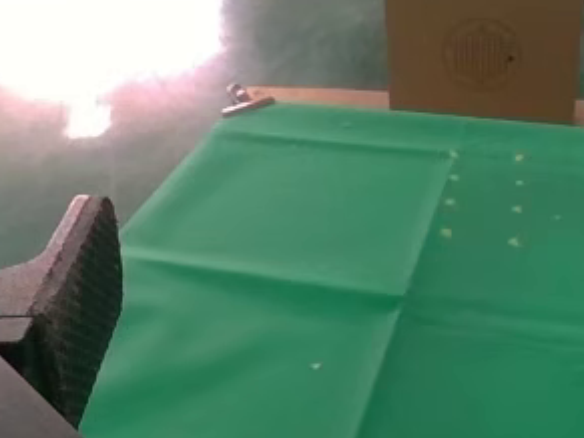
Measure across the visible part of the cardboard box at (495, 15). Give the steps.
Real size ≈ 35.3 cm
Edges: (386, 8), (580, 21)
Size in the image = √((580 - 386)² + (21 - 8)²) = 194 px
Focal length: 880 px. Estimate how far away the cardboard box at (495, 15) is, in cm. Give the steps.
Distance = focal length · real size / size in the image = 880 · 35.3 / 194 = 160.1 cm
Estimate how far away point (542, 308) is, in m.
0.782
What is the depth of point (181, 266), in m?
0.842
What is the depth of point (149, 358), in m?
0.742
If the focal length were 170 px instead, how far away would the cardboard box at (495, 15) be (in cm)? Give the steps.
Distance = focal length · real size / size in the image = 170 · 35.3 / 194 = 30.9 cm
